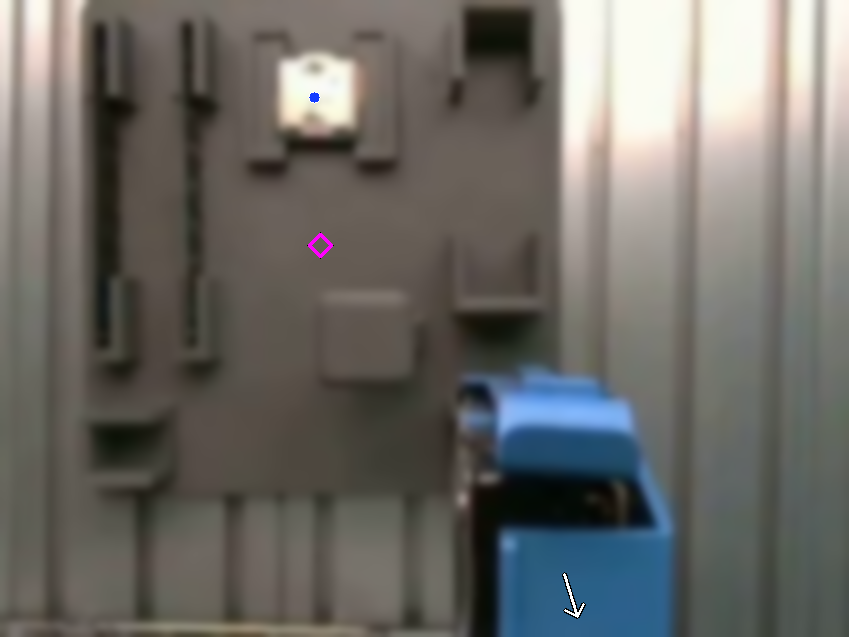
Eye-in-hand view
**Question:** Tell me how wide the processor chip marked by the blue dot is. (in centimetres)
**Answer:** approximately 3.3 cm

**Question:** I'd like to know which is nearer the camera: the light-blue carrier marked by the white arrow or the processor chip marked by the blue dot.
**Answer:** the light-blue carrier

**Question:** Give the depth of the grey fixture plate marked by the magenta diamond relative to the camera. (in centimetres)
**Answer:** approximately 46.2 cm

